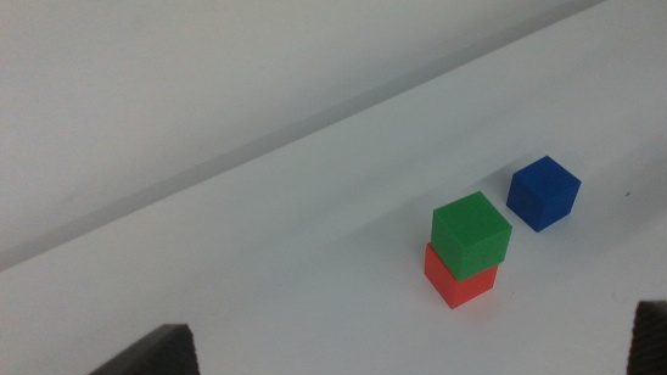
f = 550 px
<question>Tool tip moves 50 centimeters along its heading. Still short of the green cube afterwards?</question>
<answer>No</answer>
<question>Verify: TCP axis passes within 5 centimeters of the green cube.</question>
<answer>No</answer>
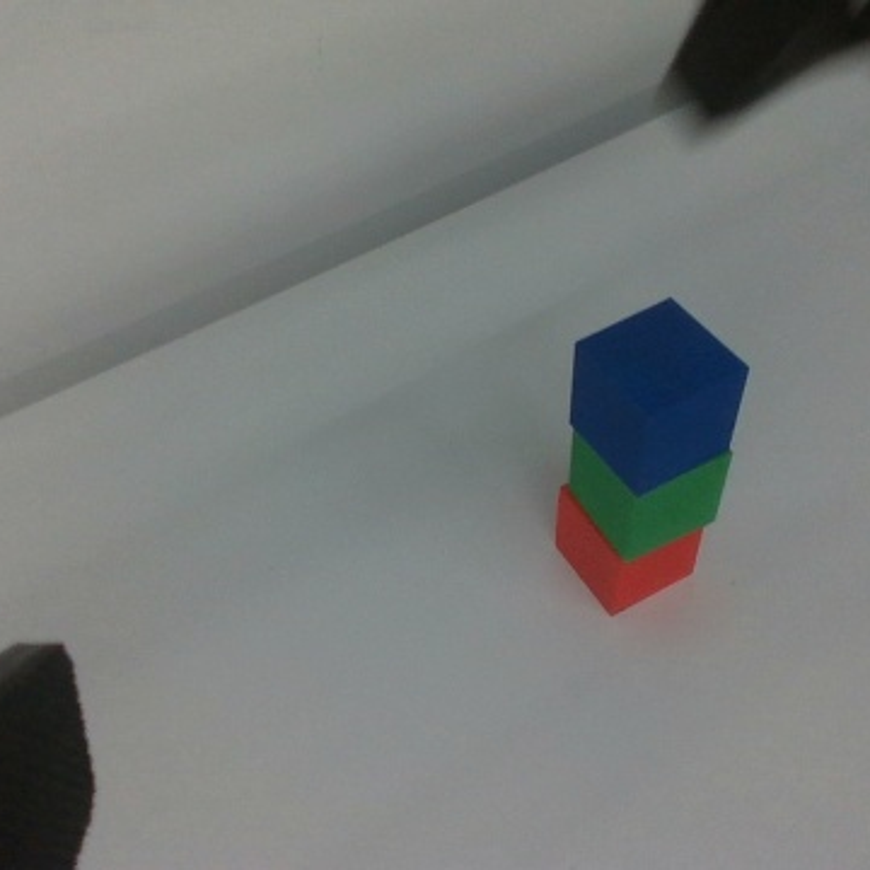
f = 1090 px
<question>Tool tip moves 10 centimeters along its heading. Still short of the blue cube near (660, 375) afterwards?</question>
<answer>Yes</answer>
